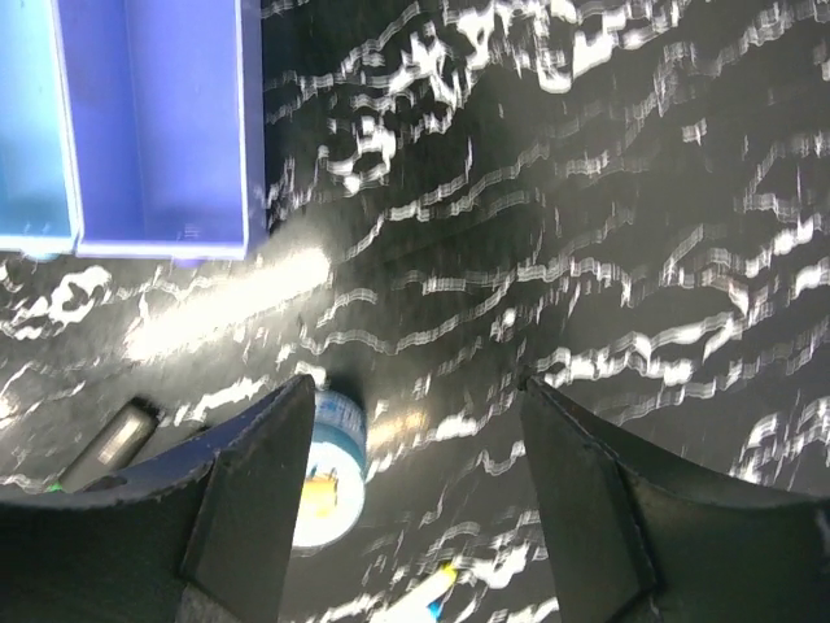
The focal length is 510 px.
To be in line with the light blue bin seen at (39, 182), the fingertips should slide twenty-one centimetres left.
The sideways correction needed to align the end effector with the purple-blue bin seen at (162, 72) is fourteen centimetres left.
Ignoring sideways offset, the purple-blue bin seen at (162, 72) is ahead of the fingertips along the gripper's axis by twenty centimetres.
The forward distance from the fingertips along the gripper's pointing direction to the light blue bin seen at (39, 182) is sixteen centimetres.
